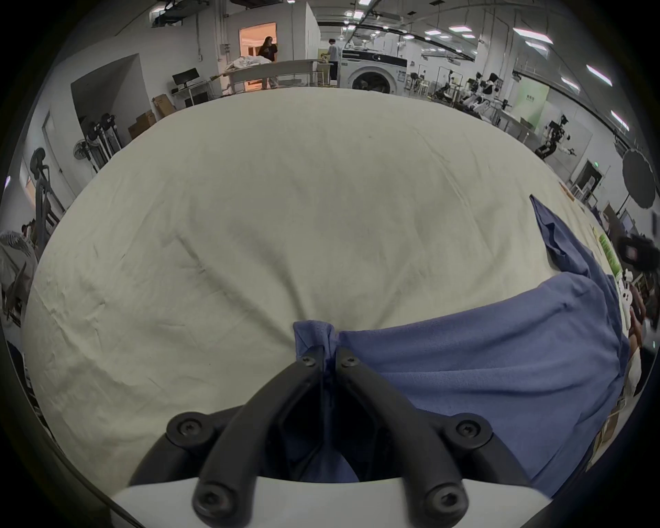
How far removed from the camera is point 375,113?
32.5cm

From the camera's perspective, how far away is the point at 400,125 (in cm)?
30.0

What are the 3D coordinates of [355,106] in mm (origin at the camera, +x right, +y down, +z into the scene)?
(56, -357, 344)

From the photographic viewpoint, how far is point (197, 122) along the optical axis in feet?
1.070

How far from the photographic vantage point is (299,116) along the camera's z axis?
293 millimetres

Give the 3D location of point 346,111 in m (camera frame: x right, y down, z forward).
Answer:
(0.032, -0.314, 0.319)

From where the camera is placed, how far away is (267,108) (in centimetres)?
32.6

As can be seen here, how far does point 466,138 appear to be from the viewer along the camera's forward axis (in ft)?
1.052

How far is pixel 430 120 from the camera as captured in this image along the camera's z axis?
1.140ft

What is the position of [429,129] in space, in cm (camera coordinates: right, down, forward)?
(20.7, -28.1, 30.8)

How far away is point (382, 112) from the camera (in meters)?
0.335

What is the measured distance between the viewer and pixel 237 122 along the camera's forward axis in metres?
0.289
